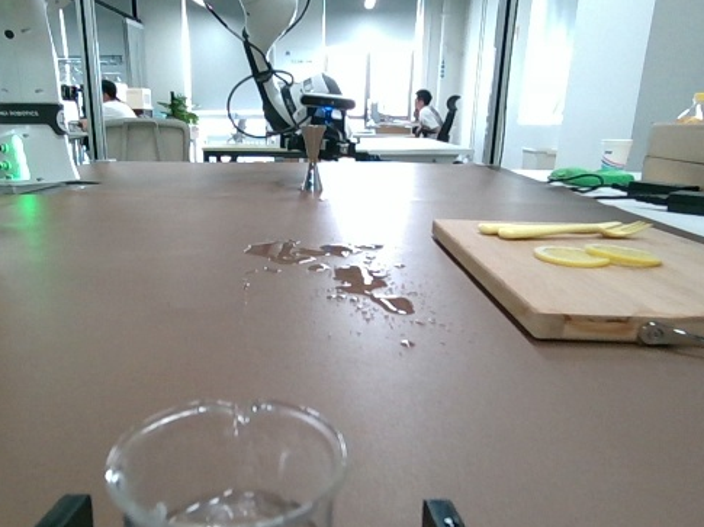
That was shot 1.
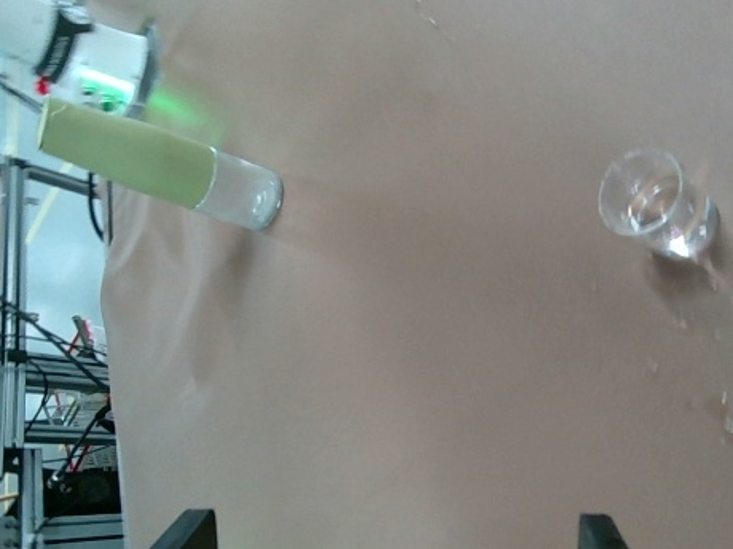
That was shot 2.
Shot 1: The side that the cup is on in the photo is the left.
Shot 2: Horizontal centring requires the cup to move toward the left.
